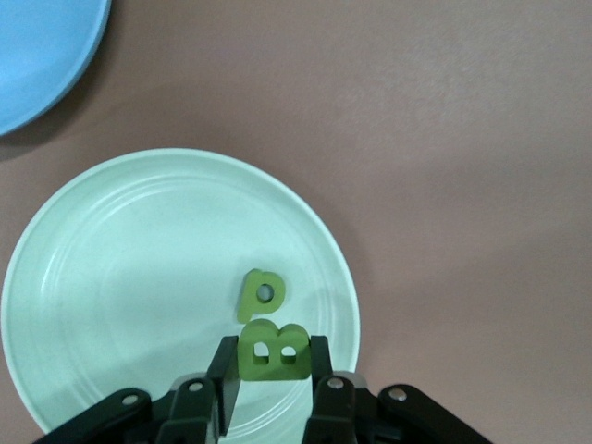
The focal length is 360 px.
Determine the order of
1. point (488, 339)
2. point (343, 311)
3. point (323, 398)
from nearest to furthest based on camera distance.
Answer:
point (323, 398) → point (343, 311) → point (488, 339)

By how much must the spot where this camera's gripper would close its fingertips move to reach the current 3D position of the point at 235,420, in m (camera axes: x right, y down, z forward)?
(-0.028, 0.064, 0.059)

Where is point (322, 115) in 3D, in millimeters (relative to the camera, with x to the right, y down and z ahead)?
(14, -64, 212)

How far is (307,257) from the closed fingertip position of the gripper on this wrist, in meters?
0.064

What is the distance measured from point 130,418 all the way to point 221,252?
12.2 cm

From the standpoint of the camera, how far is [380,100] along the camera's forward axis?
0.689 ft

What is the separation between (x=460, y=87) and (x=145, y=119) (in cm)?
18.7

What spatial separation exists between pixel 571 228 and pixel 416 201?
0.096 meters

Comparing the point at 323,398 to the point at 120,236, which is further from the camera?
the point at 120,236

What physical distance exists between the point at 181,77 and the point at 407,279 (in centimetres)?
18.3

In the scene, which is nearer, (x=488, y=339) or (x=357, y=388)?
(x=357, y=388)

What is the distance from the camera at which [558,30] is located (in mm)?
205

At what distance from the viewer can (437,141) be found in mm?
211

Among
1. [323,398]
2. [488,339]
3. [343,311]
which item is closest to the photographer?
[323,398]

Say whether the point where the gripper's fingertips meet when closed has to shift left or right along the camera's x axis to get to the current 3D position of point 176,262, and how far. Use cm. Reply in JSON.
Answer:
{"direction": "left", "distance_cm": 6.3}

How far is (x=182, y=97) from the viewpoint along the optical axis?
212 millimetres

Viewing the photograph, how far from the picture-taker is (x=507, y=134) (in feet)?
0.690

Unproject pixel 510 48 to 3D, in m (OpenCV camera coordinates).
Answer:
(0.123, -0.102, 0.206)

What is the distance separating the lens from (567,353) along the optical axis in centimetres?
22.2

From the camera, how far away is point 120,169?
7.56 inches

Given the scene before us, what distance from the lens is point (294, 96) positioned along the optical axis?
211 millimetres

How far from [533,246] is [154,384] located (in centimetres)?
25.1

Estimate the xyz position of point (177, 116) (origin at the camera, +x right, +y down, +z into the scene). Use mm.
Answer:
(-72, -64, 213)

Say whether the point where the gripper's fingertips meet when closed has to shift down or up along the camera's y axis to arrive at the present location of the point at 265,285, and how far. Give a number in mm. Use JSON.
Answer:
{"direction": "up", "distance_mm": 23}

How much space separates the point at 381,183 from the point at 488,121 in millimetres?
73

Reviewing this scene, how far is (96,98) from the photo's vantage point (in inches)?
8.38
